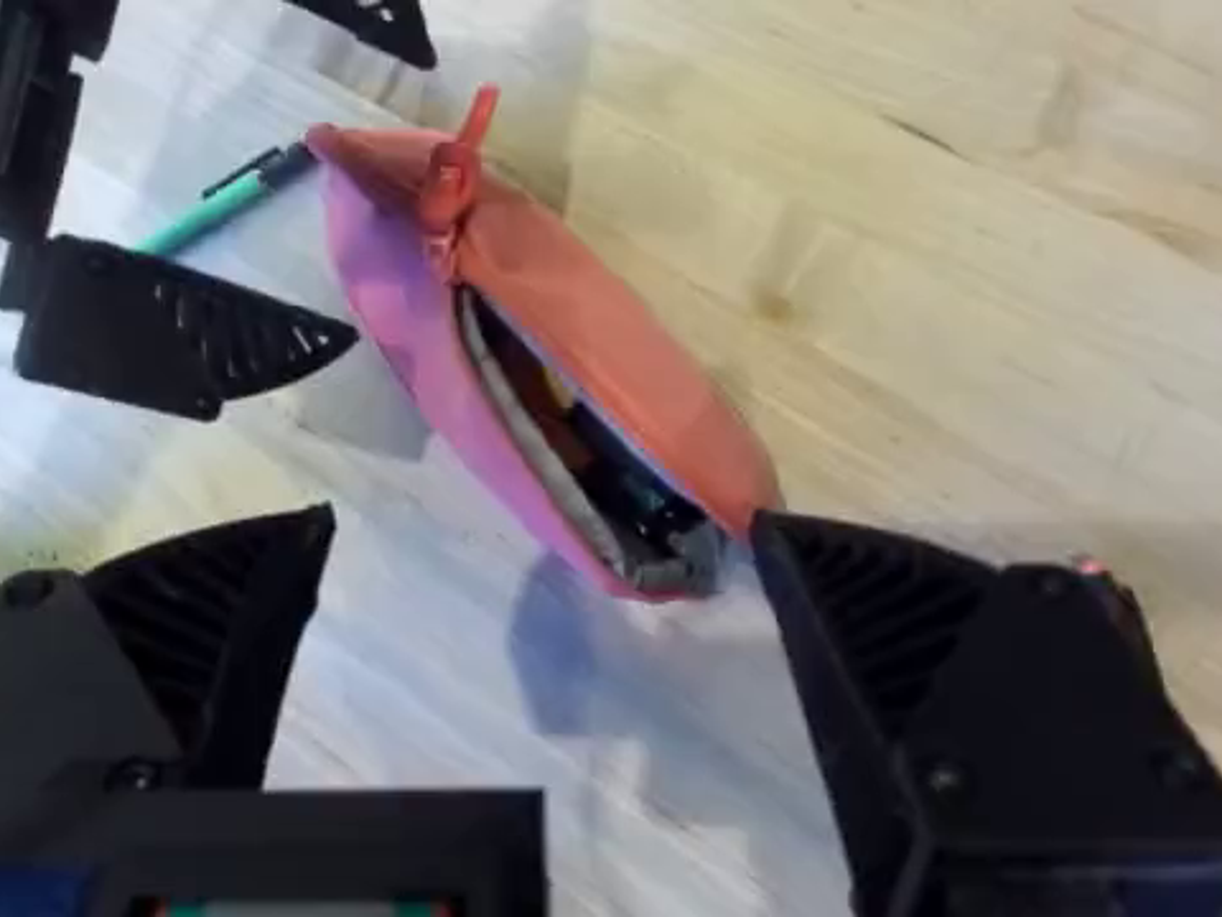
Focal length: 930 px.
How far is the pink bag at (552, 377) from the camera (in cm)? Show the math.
True size: about 20.1 cm
Opposite edges: (368, 131), (712, 590)
Size in the image = sqrt((712 - 368)^2 + (590 - 131)^2) = 574 px
Depth = focal length * true size / size in the image = 930 * 20.1 / 574 = 32.6 cm
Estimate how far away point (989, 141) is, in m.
0.35
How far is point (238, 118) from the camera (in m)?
0.43
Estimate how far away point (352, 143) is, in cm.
30.8
